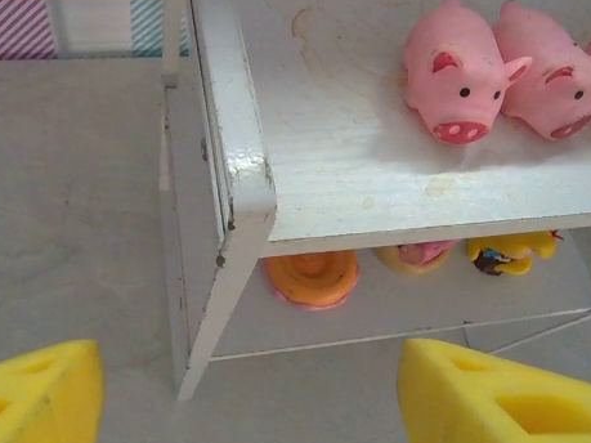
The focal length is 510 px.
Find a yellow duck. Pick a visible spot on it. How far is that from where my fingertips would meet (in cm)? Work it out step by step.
Where the fingertips would meet: at (250, 366), depth ≈ 9.3 cm
Yellow duck: at (495, 254), depth ≈ 32.9 cm
Forward = object depth - fingertip depth = 32.9 - 9.3 = 23.6 cm
Right of the fingertips ≈ 16.2 cm
Down from the fingertips ≈ 1.6 cm
Distance = √(forward² + right² + down²) = √(23.6² + 16.2² + 1.6²) = 28.7 cm
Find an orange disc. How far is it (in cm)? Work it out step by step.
Pixel: (314, 280)
Edges: (272, 284), (356, 278)
Apparent size = √((356 - 272)² + (284 - 278)²) = 84 px
True size ≈ 5.3 cm
Depth = focal length · true size / apparent size = 510 · 5.3 / 84 = 32.2 cm
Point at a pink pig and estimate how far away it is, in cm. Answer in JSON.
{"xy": [461, 77], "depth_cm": 15.4}
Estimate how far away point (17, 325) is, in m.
0.431
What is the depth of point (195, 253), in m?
0.314
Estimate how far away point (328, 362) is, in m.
0.459
